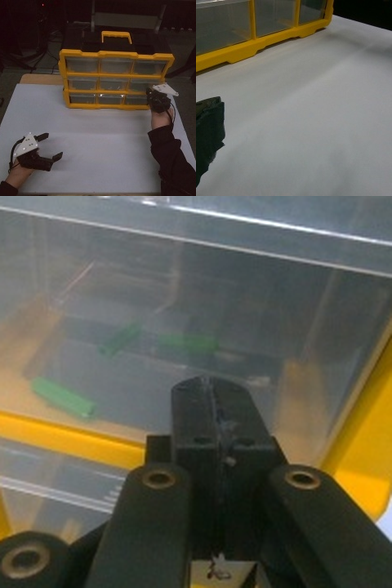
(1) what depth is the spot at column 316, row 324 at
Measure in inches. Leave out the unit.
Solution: 3.9
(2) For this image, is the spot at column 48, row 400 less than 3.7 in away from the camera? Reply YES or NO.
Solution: NO.
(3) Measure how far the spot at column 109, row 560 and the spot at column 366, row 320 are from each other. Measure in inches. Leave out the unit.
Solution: 3.0
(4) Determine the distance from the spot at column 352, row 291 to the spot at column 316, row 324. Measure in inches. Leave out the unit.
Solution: 0.4
